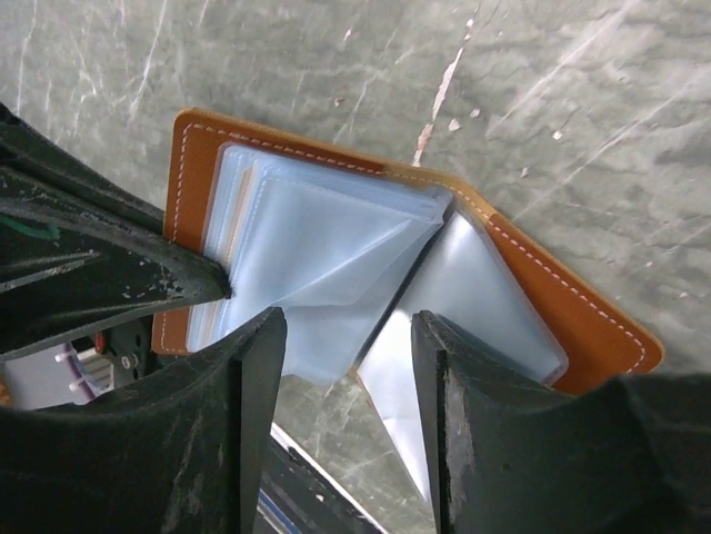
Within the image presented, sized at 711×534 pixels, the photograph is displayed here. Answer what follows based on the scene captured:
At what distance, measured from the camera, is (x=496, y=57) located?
0.143m

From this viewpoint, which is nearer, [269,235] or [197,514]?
[197,514]

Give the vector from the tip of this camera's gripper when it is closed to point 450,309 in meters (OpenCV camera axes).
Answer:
(0.031, -0.002, -0.009)

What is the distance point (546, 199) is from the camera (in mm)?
145

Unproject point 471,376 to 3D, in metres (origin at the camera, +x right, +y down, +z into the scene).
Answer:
(0.021, 0.022, 0.085)

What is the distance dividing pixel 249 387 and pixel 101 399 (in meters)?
0.031

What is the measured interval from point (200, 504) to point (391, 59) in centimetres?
15.4

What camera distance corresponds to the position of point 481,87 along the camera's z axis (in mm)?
148

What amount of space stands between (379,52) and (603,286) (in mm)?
117

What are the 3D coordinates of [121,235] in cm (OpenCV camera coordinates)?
(-7.1, -0.8, 12.7)

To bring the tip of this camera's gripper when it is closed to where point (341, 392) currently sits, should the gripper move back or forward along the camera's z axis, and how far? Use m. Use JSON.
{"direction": "forward", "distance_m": 0.073}

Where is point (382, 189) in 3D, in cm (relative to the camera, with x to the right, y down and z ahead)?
(0.5, -2.1, 12.6)

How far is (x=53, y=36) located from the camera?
0.307m

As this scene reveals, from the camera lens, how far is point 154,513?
0.061m

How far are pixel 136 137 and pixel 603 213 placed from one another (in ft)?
0.885

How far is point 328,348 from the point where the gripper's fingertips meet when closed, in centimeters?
2.4

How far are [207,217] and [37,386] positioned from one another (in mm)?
501

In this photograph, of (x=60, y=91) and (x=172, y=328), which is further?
(x=60, y=91)

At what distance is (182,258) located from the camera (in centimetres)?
13.2

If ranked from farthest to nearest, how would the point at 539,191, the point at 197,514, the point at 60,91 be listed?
the point at 60,91
the point at 539,191
the point at 197,514

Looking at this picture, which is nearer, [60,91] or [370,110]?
[370,110]

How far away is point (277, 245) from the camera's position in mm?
130

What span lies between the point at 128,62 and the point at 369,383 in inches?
9.44

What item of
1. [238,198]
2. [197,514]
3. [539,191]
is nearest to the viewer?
[197,514]

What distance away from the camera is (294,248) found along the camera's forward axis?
131 millimetres

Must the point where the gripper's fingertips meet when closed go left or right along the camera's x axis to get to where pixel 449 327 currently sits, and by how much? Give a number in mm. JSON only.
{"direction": "right", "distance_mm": 29}

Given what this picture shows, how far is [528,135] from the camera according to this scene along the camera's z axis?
14.4cm
